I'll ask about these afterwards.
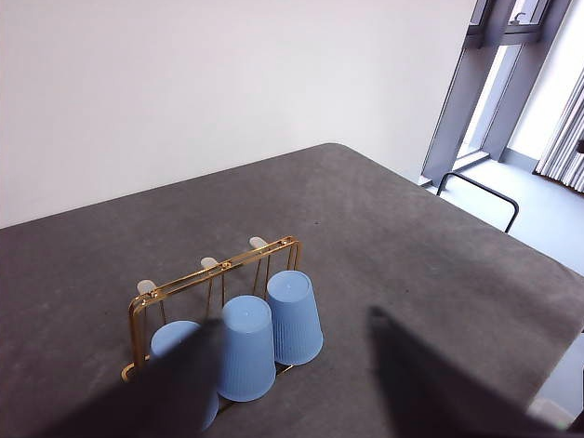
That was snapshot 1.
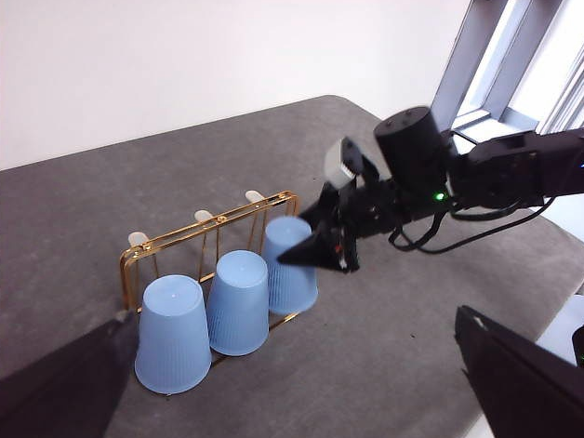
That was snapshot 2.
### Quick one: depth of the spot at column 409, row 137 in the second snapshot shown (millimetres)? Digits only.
388

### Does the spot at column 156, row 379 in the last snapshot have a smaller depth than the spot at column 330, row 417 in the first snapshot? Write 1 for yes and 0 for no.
1

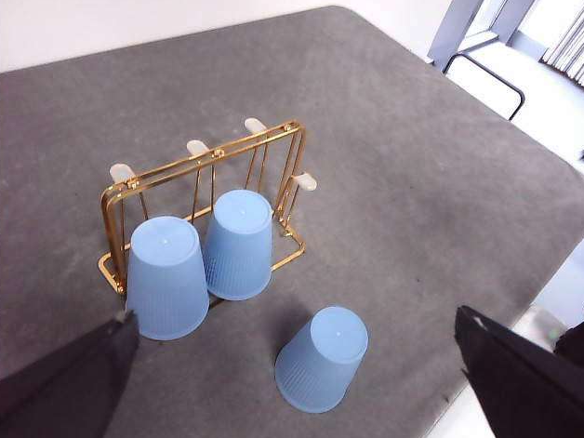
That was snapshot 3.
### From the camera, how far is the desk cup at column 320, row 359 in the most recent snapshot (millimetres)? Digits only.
376

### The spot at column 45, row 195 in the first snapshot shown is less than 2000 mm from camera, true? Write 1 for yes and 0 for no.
1

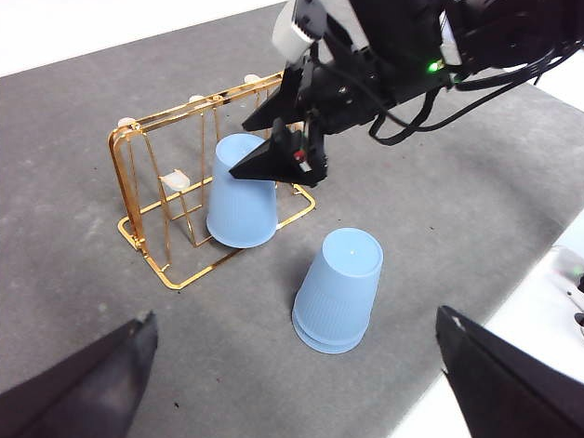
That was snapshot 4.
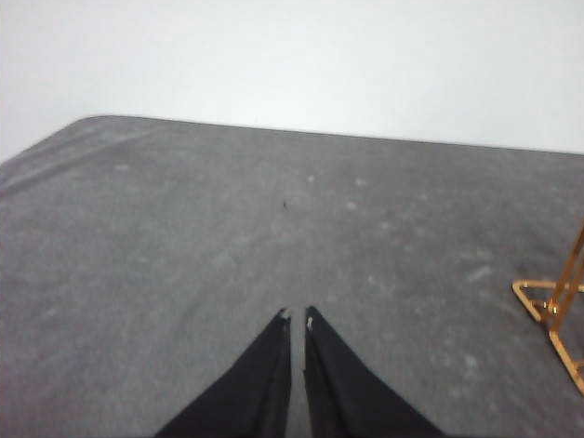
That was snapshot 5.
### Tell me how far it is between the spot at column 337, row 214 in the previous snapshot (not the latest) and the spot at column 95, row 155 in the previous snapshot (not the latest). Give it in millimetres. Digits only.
357

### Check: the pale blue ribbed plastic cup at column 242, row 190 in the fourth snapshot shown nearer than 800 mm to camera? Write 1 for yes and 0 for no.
1

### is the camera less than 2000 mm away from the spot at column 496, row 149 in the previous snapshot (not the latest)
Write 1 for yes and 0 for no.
1

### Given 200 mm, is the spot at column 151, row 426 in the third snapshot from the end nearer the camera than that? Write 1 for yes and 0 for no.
0

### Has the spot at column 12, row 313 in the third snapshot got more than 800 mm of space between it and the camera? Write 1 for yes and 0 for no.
0

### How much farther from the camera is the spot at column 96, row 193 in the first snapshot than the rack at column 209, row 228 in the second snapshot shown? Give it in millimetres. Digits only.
391

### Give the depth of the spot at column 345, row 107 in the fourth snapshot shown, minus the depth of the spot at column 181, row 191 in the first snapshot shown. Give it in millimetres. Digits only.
-584

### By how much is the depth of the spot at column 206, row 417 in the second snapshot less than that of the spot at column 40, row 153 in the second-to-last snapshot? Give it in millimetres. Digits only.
119

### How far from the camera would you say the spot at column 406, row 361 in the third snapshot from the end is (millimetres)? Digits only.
512

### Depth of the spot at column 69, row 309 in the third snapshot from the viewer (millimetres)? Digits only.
466

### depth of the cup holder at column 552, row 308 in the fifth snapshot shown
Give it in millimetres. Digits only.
319

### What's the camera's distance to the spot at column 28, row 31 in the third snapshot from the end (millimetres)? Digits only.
666

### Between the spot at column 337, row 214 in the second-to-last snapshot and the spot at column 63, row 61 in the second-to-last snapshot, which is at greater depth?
spot at column 63, row 61 in the second-to-last snapshot

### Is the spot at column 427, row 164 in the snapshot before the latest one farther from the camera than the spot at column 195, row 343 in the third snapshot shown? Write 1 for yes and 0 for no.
1

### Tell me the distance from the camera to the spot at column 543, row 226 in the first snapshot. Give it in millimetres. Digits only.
2672

